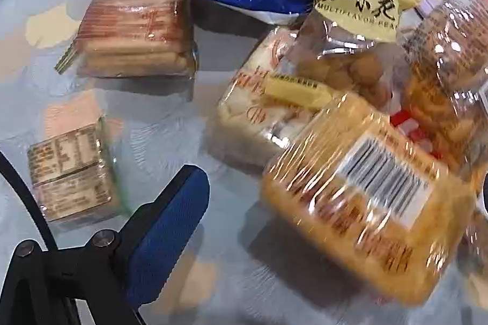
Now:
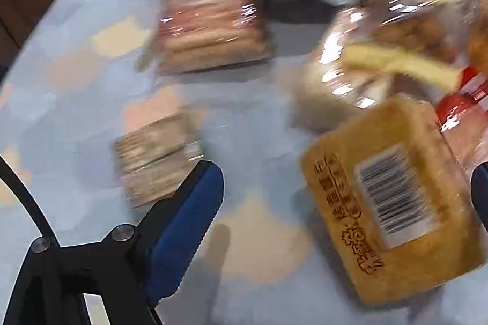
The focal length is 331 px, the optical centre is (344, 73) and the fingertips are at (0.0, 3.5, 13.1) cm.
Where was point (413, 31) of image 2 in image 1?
[345, 68]
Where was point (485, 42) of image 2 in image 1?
[426, 86]
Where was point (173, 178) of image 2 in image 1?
[83, 197]
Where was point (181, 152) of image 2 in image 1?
[93, 169]
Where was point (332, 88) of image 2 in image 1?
[248, 121]
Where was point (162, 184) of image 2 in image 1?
[71, 201]
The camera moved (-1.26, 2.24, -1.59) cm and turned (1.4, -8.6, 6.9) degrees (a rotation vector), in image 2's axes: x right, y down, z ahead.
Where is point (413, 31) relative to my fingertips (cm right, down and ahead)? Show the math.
Same point in image 1: (345, 68)
Lens distortion: small
With the camera's turn undone = (345, 68) rotated by (-1.4, 8.6, -6.9) degrees = (395, 73)
Parallax in y = 73 − 31 = 42 px
Pixels from centre = 73 − 73 = 0 px
Depth = (focal length × move down − pixels from centre × move ahead) / parallax = (331 × 2.24 − 0 × (-1.59)) / 42 = (741.44 − 0) / 42 = 741.44 / 42 = 17.7 cm
Right of the camera = (x − centre x) × depth / focal length = (413 − 344) × 17.7 / 331 = 3.7 cm
Down from the camera = (y − centre y) × depth / focal length = (31 − 73) × 17.7 / 331 = -2.2 cm
From the fingertips = (right, down, depth) − fingertips = (3.7, -2.2, 17.7) − (0.0, 3.5, 13.1) = (3.7, -5.7, 4.6) cm
Between the fingers? no
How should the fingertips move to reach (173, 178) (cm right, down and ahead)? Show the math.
Same point in image 1: (83, 197)
Lens distortion: too large to triangulate
Estimated depth ≈ 14.2 cm
Right of the camera ≈ -8.5 cm
Down from the camera ≈ 5.2 cm
From the fingertips = (right, down, depth) − fingertips = (-8.5, 5.2, 14.2) − (0.0, 3.5, 13.1) = (-8.5, 1.7, 1.1) cm
Between the fingers? no
